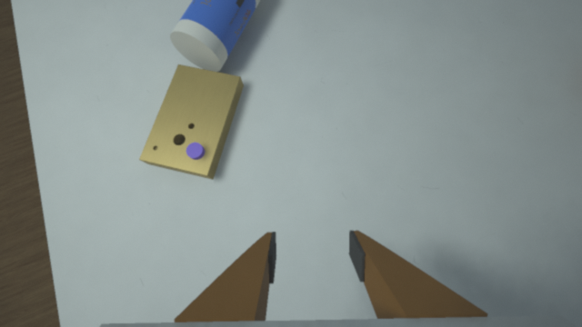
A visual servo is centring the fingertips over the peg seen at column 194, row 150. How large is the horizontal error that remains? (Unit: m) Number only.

0.133

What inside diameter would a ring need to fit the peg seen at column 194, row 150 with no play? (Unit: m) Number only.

0.016

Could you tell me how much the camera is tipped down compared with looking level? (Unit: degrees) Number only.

74

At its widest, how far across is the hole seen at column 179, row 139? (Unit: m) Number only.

0.012

